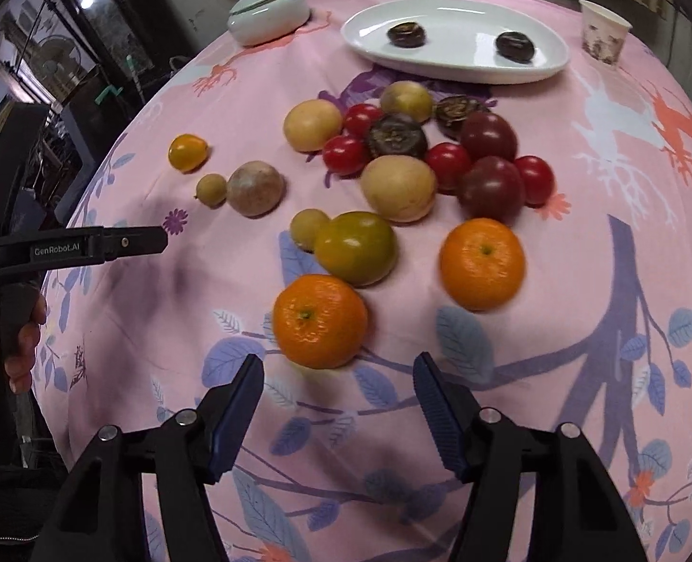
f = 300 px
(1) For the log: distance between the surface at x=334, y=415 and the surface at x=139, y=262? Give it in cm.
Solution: 21.5 centimetres.
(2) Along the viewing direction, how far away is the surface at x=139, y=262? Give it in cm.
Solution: 21.9 centimetres.
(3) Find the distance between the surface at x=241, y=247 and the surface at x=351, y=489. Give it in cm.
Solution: 16.7 centimetres.
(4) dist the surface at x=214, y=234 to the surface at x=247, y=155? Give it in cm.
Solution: 8.0 centimetres.
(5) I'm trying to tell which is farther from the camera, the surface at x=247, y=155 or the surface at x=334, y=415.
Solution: The surface at x=247, y=155.
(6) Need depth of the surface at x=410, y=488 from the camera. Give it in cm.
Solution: 11.7 centimetres.
